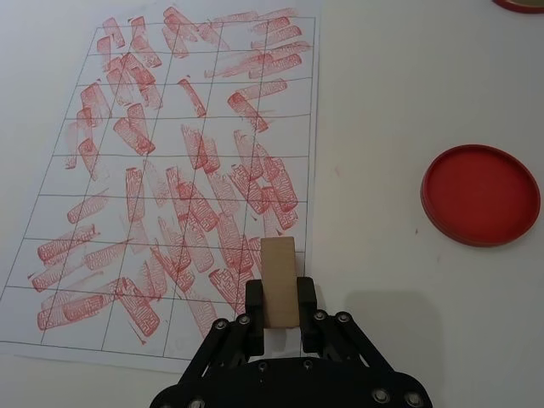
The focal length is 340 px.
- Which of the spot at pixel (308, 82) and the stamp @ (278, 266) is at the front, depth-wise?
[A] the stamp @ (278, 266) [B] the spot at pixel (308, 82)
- A
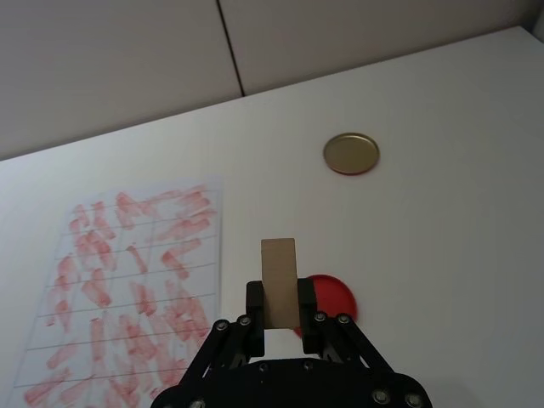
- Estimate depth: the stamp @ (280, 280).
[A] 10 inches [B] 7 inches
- B
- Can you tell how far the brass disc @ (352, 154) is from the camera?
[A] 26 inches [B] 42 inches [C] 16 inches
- C
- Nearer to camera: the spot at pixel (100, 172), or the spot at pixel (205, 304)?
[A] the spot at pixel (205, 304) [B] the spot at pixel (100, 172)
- A
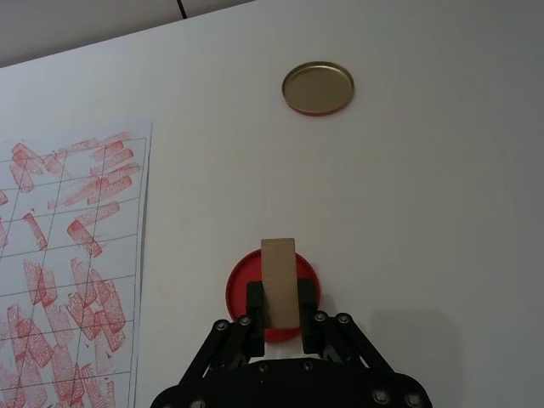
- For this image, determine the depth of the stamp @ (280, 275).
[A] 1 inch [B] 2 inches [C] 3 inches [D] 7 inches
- D
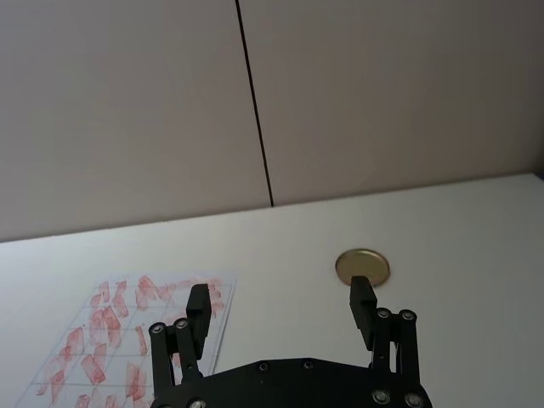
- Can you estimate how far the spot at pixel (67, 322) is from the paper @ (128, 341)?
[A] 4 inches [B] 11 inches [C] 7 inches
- A
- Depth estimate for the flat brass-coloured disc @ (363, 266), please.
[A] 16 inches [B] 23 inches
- A
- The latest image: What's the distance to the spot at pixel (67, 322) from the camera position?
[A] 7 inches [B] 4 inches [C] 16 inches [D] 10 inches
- C
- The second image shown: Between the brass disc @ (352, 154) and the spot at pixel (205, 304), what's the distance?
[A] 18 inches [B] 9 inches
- B
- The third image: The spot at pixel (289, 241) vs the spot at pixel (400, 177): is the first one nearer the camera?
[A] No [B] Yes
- B
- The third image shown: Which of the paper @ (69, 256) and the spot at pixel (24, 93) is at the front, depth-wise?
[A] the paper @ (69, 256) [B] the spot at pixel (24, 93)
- A
